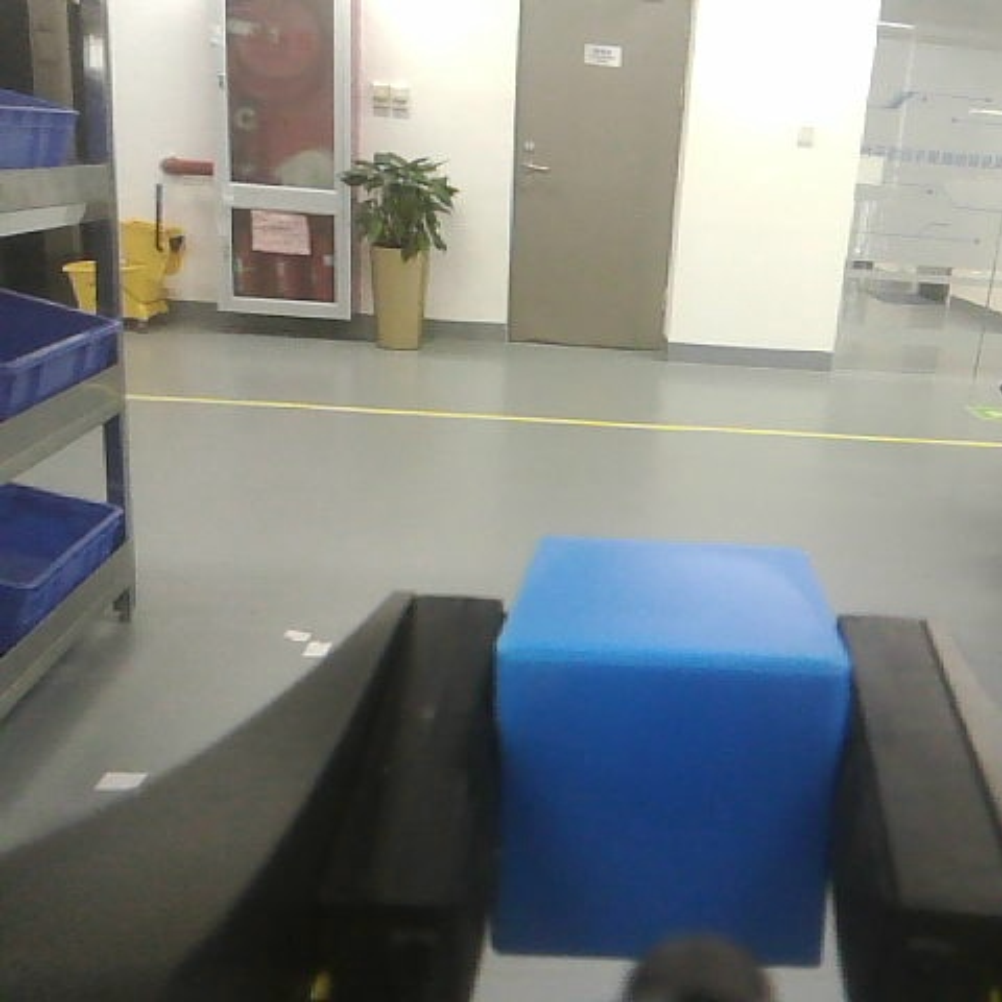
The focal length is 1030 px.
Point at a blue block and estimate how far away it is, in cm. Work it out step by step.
Pixel: (675, 673)
Edges: (502, 743), (840, 758)
Span in pixels = sqrt((840 - 502)^2 + (758 - 743)^2) = 338 px
Real span: about 3.2 cm
Depth = focal length * real span / span in pixels = 1030 * 3.2 / 338 = 9.8 cm
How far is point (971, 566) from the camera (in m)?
2.917
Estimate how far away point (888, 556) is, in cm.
294.3
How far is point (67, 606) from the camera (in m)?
1.927
